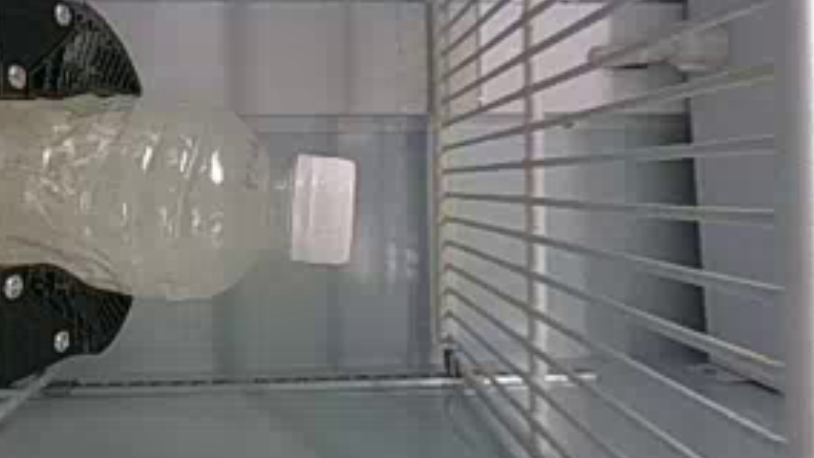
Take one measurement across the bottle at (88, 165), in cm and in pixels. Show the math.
Real span: about 4.4 cm
Edges: (78, 276), (95, 99)
Span in pixels = sqrt((95 - 78)^2 + (276 - 99)^2) = 178 px
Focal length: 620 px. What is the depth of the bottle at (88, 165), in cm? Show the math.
Depth = focal length * real span / span in pixels = 620 * 4.4 / 178 = 15.3 cm
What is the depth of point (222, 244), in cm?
15.7
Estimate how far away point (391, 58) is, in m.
0.46
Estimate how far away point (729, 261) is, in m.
0.43
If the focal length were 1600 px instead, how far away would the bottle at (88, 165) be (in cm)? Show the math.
Depth = focal length * real span / span in pixels = 1600 * 4.4 / 178 = 39.6 cm
